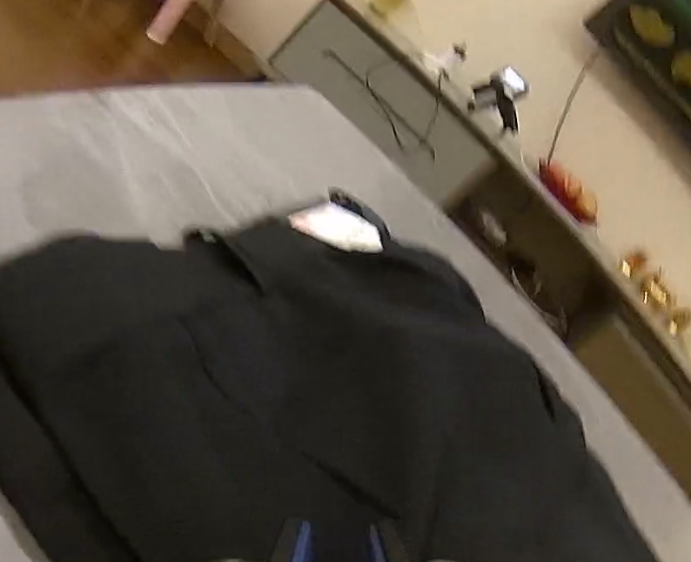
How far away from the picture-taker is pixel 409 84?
5.288 ft

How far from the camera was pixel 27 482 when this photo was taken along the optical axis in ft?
0.53

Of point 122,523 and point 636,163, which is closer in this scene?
point 122,523

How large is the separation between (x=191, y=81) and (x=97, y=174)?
5.199ft

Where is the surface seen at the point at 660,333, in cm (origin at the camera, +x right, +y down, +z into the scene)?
(85.0, 11.6, 161.9)

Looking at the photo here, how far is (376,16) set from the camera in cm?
181.1

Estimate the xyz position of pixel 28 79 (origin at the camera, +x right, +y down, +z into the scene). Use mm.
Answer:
(-657, -447, 1219)

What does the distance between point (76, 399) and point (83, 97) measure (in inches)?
9.08

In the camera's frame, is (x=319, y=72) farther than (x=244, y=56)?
No

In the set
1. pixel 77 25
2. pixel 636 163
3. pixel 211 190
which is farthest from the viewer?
pixel 636 163

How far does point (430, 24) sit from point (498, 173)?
524mm

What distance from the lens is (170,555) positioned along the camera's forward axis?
0.507ft

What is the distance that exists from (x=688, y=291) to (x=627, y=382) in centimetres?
45.2

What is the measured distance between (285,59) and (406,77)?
0.33m

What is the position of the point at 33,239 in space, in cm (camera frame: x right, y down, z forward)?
(-12.2, -2.0, 23.7)

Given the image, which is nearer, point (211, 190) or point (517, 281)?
point (211, 190)

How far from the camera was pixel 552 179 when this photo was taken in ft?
5.76

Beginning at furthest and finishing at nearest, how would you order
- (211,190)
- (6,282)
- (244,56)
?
(244,56) > (211,190) > (6,282)

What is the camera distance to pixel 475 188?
1.63 meters

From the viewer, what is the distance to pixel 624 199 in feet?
5.97

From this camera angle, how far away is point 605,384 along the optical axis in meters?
1.61

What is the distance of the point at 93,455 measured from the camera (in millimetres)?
165

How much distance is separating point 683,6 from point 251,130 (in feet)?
5.27
